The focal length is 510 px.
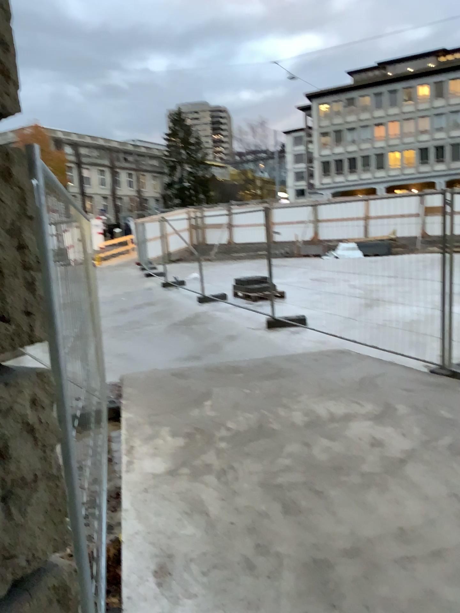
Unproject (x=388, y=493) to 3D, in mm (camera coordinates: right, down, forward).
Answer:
(867, 1055, 2771)

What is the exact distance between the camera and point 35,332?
1146mm

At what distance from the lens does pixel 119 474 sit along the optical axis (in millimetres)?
3297

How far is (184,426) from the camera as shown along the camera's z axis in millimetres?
4070

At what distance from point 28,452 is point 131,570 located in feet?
4.50

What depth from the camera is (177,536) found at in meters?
2.46

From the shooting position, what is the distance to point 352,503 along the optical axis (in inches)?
106

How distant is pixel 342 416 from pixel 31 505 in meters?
3.18

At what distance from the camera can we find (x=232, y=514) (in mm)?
2623

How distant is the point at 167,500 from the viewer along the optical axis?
284cm

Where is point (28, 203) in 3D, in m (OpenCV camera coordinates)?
(-0.44, -0.21, 1.12)

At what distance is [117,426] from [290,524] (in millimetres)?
2154

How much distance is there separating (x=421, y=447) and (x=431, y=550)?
1184 mm

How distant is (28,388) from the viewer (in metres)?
1.13

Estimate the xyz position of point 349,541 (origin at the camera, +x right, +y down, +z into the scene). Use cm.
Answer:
(56, 111, 235)

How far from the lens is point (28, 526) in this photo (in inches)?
45.7

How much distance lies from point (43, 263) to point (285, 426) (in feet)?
9.80
